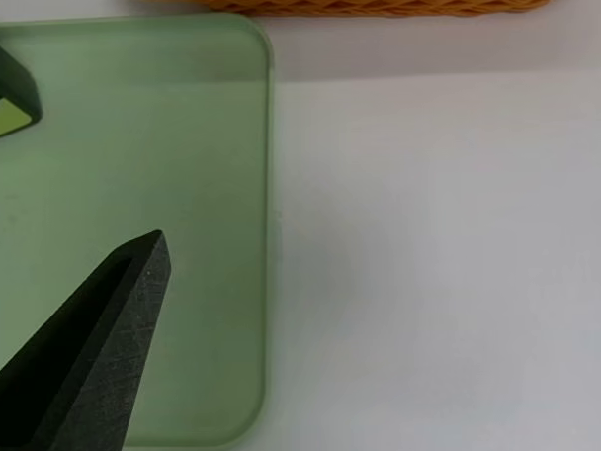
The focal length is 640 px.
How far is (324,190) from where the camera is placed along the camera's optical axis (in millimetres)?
398

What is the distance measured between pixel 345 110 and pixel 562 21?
0.494 feet

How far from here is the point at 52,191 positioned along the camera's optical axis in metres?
0.42

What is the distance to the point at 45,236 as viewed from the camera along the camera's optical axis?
413mm

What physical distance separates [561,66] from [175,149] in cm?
24.8

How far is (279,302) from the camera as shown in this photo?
0.38 metres

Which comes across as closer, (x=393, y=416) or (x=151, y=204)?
(x=393, y=416)

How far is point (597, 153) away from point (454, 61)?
10.6 centimetres

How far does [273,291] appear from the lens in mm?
385

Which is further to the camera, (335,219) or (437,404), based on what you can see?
(335,219)

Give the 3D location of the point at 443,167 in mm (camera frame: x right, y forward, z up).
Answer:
(88, 391, 35)

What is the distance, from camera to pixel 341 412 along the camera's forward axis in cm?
36.0

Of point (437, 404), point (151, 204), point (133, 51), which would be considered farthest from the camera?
point (133, 51)

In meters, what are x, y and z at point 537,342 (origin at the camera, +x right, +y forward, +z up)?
(0.136, 0.354, -0.067)

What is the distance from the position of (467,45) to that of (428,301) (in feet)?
0.55

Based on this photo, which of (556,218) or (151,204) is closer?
(556,218)

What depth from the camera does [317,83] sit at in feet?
1.37

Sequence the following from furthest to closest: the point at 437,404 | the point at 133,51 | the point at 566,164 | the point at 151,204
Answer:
the point at 133,51 → the point at 151,204 → the point at 566,164 → the point at 437,404

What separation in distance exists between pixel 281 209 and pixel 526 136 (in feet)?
0.52

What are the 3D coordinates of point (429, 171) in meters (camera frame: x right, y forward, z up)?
(0.080, 0.392, 0.033)

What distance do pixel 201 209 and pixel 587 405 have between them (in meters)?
0.26

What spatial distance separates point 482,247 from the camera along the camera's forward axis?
374 mm

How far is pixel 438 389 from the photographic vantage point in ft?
1.17
